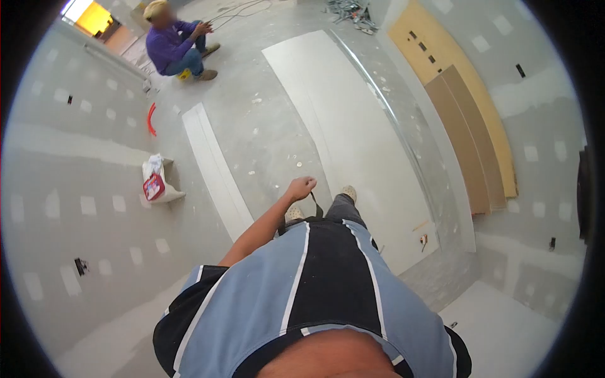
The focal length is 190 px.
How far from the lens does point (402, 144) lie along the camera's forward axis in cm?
134.8

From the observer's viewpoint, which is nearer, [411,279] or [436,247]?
[411,279]

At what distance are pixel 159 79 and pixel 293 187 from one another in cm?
196.9

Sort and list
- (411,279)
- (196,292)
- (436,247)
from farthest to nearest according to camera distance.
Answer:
(436,247) → (411,279) → (196,292)

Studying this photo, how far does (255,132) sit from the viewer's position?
1402 mm

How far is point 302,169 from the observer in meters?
1.410

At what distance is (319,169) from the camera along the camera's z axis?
1.412m

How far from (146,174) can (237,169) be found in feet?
2.418

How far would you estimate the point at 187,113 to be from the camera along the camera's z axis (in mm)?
1411

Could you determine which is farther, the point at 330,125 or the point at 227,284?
the point at 330,125

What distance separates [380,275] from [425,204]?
4.722 feet

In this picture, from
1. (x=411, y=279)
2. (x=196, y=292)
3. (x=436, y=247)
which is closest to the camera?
(x=196, y=292)

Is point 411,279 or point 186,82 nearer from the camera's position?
point 411,279

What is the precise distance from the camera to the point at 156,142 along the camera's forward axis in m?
1.368

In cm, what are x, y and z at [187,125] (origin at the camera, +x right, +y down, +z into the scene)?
(-94.9, -60.9, 142.4)

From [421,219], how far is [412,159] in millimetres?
496

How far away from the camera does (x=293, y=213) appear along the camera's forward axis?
137.2 centimetres

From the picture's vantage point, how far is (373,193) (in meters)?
1.369

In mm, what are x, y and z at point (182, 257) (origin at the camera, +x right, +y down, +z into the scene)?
(-930, 503, 1330)

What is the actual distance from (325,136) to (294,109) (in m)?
0.324

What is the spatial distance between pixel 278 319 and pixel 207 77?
185.5 centimetres

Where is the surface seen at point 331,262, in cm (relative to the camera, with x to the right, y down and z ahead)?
(5.5, 10.5, 28.9)

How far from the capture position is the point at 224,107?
1396 millimetres
